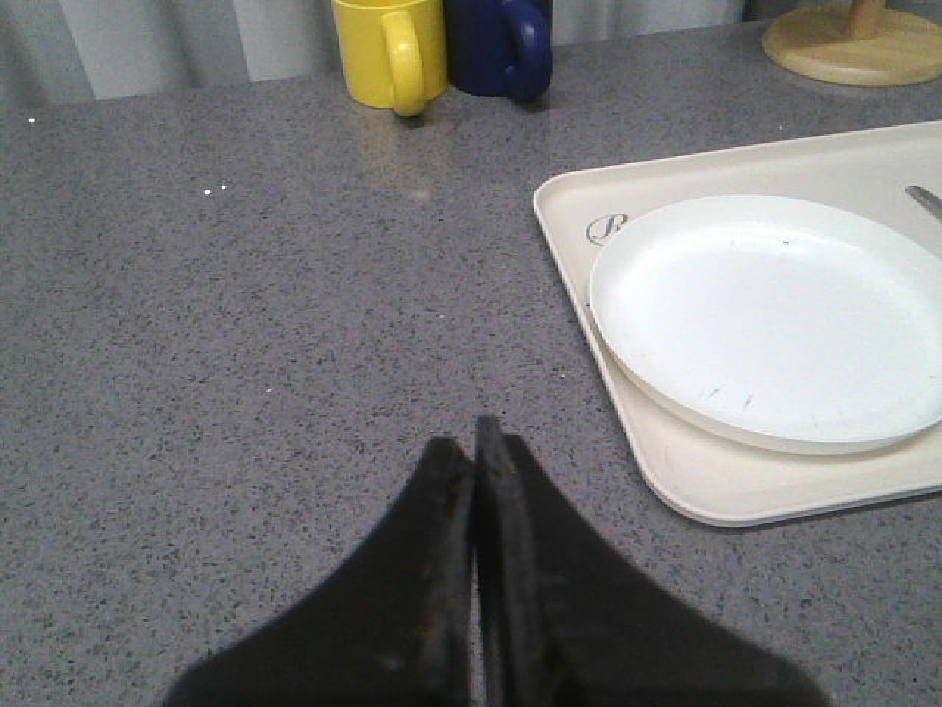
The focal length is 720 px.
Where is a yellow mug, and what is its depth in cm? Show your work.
Position in the image: (390, 37)
Opposite edges: (342, 58), (445, 58)
Size in pixels = 445 - 342 = 103 px
Physical size: about 8.2 cm
Distance from the camera = focal length * physical size / size in pixels = 720 * 8.2 / 103 = 57.3 cm
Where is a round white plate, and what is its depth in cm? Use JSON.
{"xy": [776, 320], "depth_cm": 37.7}
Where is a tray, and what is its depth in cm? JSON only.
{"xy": [714, 479], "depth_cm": 31.1}
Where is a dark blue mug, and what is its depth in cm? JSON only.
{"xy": [498, 40], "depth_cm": 56.0}
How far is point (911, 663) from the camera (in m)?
0.252
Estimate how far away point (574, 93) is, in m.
0.593
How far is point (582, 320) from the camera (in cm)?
37.5
